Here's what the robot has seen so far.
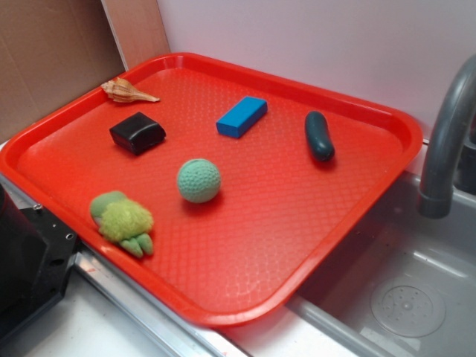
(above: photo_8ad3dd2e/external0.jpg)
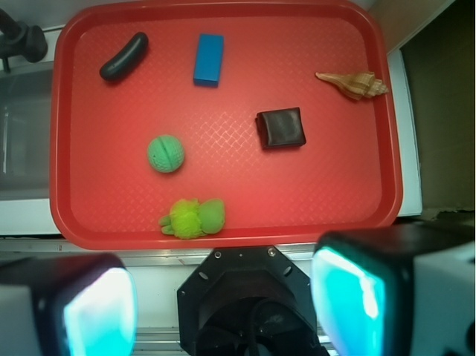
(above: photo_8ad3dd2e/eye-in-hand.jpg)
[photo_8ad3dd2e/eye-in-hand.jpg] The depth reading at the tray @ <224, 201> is 11.3 inches.
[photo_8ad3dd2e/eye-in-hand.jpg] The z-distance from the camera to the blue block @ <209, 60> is 11.1 inches.
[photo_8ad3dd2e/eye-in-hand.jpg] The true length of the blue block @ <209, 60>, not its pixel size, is 2.5 inches.
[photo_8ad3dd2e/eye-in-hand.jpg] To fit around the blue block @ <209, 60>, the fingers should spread 1.2 inches.
